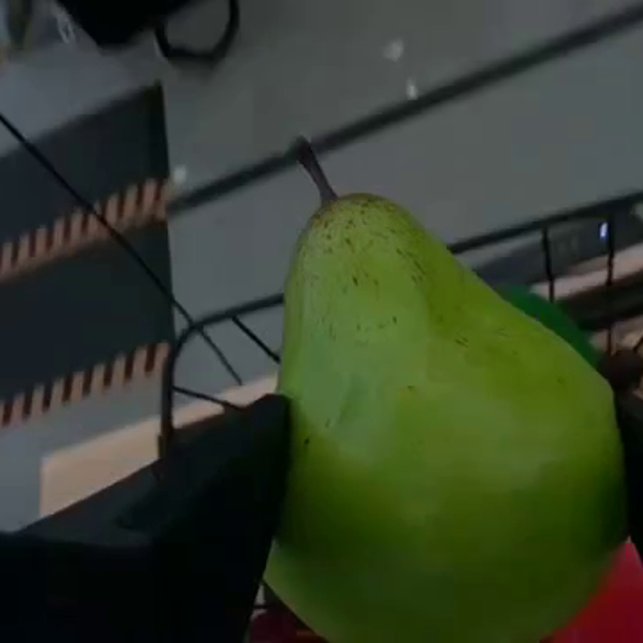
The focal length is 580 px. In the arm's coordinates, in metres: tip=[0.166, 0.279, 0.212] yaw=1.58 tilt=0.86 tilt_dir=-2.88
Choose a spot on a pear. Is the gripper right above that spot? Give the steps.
Pear: pixel (442, 429)
Where the gripper would land: (453, 427)
Gap right in the picture ≈ 0.002 m
Gap up in the picture ≈ -0.007 m
Picture right, in the arm's axes = (cos(yaw), sin(yaw)) = (cos(1.58), sin(1.58)) = (-0.009, 1.000)
Picture up, in the arm's axes = (-sin(yaw), cos(yaw)) = (-1.000, -0.009)
Move = gap right * picture right + gap up * picture up = 0.002 * (-0.009, 1.000) + (-0.007) * (-1.000, -0.009) = (0.007, 0.002) m
Goal = tip + move = (0.166, 0.279) + (0.007, 0.002) = (0.173, 0.281) m
Distance to move = sqrt(0.007^2 + 0.002^2) = 0.007 m
Lined up (within 0.02 m)? 0.007 < 0.02, so yes
